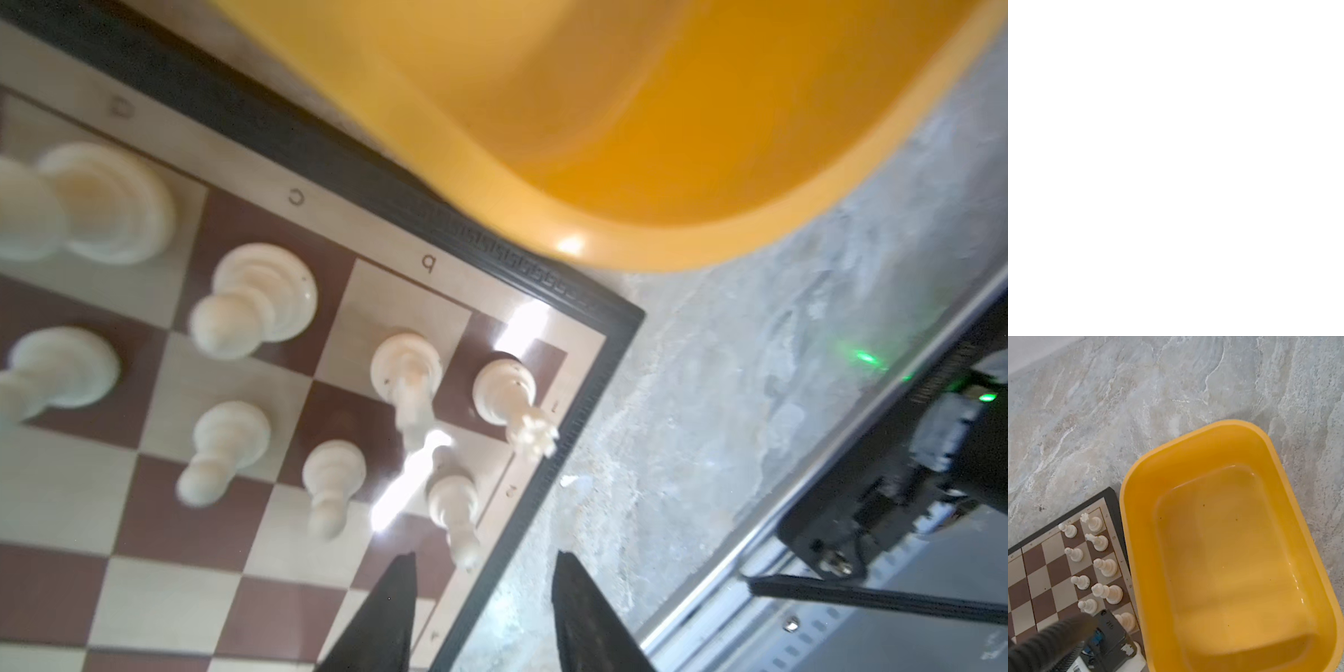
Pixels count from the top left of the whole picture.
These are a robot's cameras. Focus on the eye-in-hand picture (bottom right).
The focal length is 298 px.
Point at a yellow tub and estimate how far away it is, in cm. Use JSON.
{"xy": [1333, 619], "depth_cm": 23.3}
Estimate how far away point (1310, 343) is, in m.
0.38
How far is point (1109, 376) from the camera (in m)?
0.48
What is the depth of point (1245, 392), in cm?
39.1
